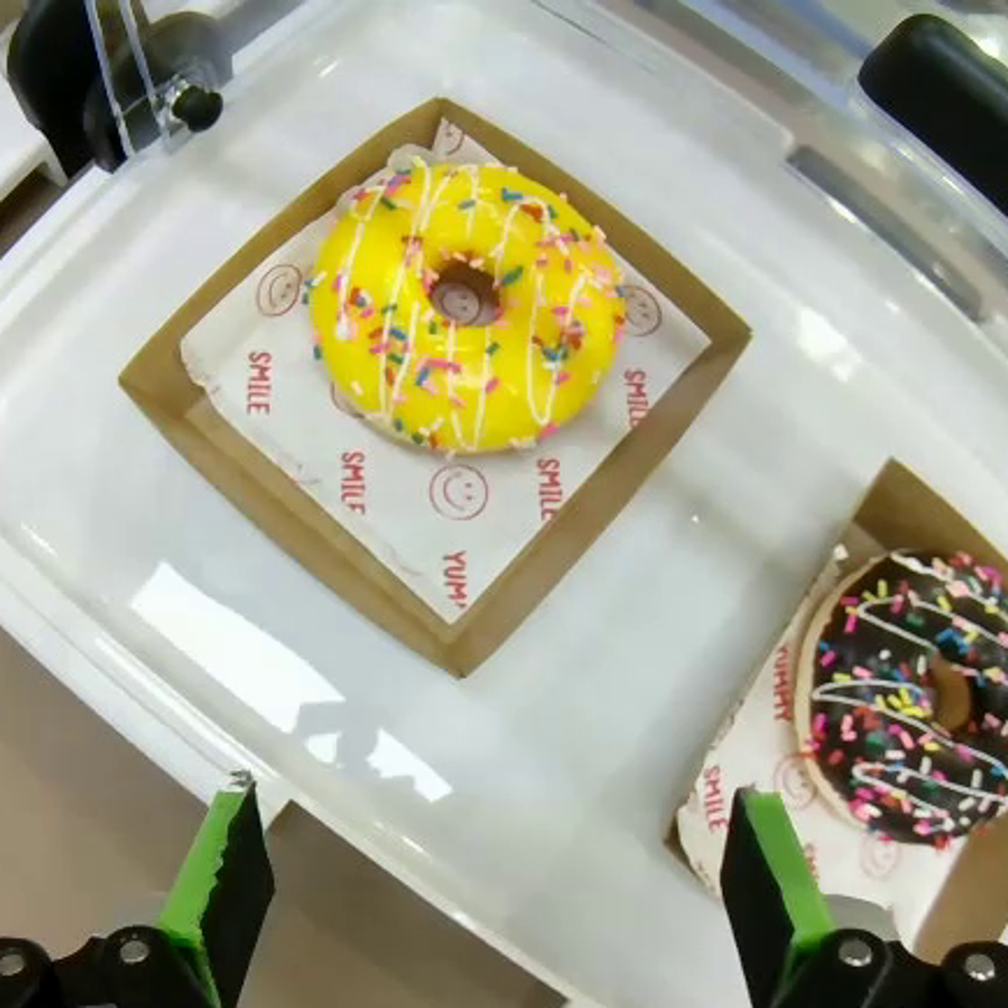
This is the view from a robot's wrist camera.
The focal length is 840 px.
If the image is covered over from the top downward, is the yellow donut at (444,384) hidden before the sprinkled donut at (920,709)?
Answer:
Yes.
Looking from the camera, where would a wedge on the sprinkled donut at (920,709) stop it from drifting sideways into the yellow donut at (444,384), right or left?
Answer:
Left.
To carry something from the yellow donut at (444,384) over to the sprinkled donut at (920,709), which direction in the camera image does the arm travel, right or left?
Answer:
Right.
